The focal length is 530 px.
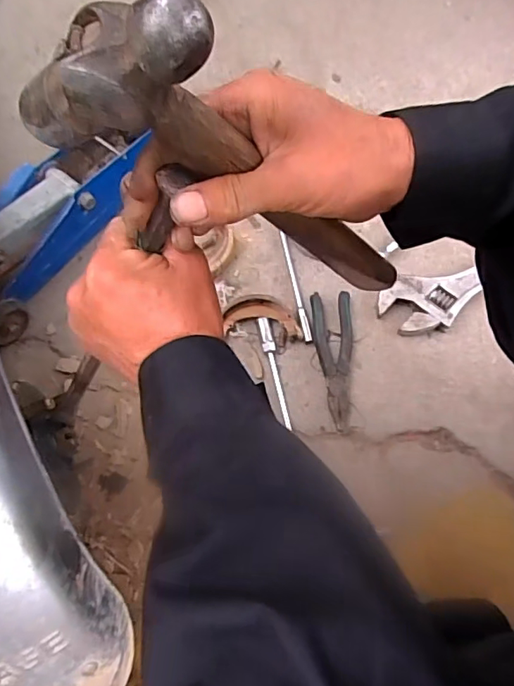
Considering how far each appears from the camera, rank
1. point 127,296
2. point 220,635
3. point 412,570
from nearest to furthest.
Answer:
point 220,635 < point 127,296 < point 412,570

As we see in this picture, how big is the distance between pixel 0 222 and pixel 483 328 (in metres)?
0.647

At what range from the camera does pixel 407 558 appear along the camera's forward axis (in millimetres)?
623

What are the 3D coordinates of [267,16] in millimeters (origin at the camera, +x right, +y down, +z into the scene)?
(18, -591, 927)

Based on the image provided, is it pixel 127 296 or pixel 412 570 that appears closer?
pixel 127 296

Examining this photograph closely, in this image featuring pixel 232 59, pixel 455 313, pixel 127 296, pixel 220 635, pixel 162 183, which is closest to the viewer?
pixel 220 635

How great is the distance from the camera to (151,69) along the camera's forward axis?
18.3 cm

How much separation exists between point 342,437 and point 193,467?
0.436 m

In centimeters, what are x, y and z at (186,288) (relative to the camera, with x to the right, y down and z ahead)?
(-4.0, -3.1, 29.4)

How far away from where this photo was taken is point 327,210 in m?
0.254

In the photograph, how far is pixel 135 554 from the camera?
0.617 m

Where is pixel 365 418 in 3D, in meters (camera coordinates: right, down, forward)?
(0.135, 0.093, 0.666)

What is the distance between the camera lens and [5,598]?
0.927ft

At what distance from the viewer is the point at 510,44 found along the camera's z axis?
938 mm

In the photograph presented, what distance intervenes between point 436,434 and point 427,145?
1.551 ft

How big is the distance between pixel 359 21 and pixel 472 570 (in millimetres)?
898

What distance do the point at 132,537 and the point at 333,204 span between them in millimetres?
508

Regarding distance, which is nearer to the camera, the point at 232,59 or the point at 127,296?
the point at 127,296

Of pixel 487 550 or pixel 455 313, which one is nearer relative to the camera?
pixel 487 550

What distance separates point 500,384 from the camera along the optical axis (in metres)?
0.676

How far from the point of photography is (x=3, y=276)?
2.181 ft

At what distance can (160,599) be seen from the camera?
0.679ft

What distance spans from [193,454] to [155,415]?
1.37 inches
